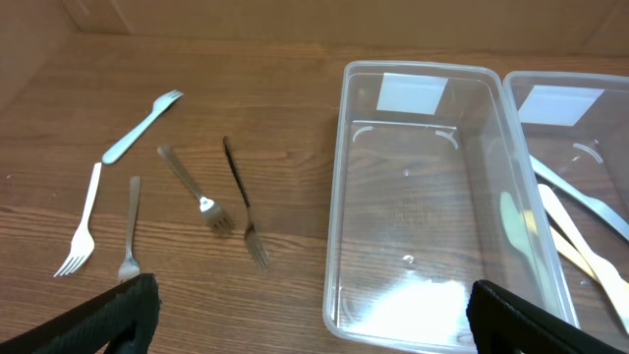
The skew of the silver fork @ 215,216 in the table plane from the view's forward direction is 37°.
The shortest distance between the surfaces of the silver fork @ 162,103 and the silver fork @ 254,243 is 118 mm.
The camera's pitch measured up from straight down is 33°.
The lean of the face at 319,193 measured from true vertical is 90°.
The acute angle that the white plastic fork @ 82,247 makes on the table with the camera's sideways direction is 86°.
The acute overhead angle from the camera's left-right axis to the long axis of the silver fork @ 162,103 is 62°.
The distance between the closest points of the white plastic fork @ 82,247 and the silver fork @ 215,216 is 72 mm.
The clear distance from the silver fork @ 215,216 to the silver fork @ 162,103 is 40 mm.
